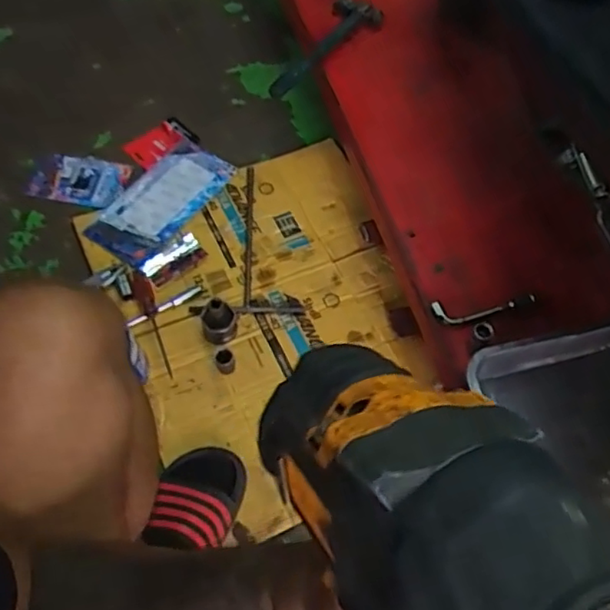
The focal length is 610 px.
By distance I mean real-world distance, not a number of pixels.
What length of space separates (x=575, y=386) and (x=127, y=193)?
770mm

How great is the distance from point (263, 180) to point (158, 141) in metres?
0.228

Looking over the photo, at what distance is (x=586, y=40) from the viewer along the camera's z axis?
2.496ft

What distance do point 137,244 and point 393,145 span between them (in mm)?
458

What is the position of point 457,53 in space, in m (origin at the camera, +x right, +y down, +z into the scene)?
(0.237, -0.392, 0.947)

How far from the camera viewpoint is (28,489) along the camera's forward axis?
0.421 meters

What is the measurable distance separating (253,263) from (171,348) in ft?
0.655

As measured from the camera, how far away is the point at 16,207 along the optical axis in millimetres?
1052

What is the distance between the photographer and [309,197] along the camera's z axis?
3.559 feet

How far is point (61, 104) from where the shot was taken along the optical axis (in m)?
1.350

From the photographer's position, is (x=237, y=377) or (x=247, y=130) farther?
(x=247, y=130)

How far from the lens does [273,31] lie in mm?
1340

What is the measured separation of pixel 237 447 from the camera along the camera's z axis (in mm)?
849

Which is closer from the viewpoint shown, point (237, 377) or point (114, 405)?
point (114, 405)

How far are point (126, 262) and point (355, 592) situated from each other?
2.833ft

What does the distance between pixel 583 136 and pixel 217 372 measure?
0.581 m

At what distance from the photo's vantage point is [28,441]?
419mm

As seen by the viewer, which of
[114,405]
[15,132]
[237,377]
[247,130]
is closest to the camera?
[114,405]

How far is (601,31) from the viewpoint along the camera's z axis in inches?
29.46

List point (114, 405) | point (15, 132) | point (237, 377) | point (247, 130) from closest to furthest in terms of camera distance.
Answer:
point (114, 405), point (237, 377), point (247, 130), point (15, 132)

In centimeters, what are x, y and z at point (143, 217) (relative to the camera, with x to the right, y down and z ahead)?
(-27.4, -14.8, 103.1)

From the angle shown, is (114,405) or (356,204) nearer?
(114,405)

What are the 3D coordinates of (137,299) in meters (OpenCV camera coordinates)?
(-0.260, -0.009, 0.947)
